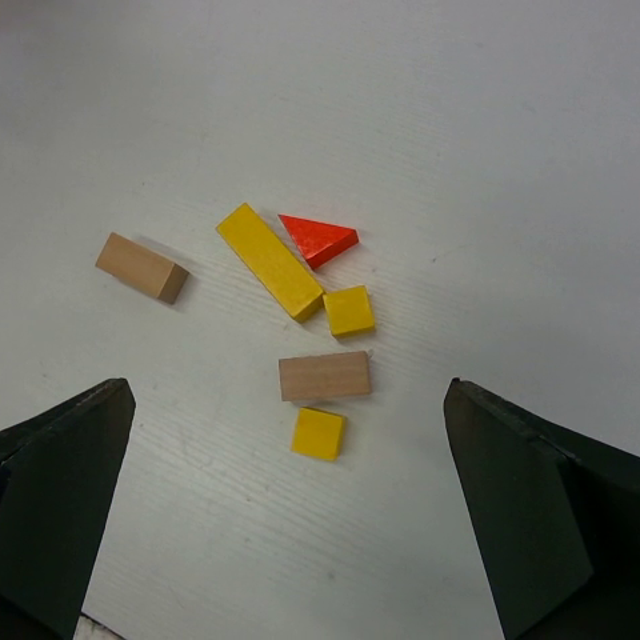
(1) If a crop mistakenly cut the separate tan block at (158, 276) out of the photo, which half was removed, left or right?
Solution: Left
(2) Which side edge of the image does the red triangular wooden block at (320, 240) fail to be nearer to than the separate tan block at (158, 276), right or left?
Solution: Left
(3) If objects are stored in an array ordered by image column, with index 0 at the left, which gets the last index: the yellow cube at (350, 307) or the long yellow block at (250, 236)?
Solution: The yellow cube
